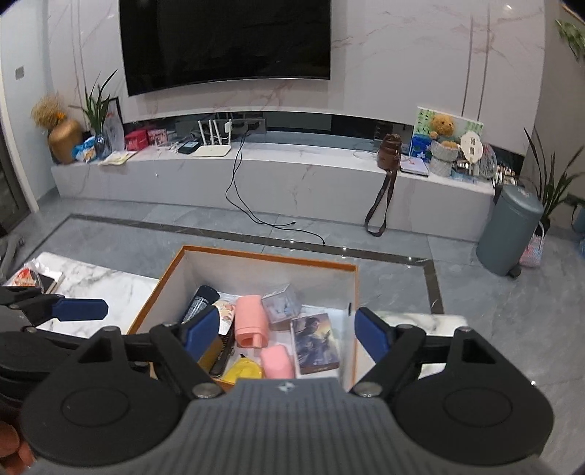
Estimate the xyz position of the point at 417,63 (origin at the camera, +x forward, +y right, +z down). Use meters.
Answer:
(0.975, 0.610, -0.863)

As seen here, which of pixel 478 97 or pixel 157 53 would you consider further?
pixel 157 53

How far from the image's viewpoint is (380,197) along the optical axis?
1.214m

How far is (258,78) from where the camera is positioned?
1121 mm

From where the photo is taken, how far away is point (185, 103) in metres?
1.370

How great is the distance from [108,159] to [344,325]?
70.29 inches

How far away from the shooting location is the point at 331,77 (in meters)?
1.135

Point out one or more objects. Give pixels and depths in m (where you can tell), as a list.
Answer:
- black bottle (201, 301)
- pink cylinder (250, 323): 0.391 m
- long white TV bench (292, 182): 1.284 m
- loose black cable (270, 224)
- grey bin (510, 234): 0.919 m
- illustrated case (316, 344): 0.367 m

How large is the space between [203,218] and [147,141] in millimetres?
745

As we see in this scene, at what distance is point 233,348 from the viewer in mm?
404

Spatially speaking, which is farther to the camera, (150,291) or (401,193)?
(401,193)

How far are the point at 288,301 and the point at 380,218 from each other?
1.006 m

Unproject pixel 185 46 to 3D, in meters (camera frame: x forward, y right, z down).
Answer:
(1.047, -0.524, -1.015)

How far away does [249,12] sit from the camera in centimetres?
89.7

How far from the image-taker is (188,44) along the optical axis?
1.038 metres

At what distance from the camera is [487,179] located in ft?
3.759

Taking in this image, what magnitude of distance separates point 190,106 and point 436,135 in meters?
1.335
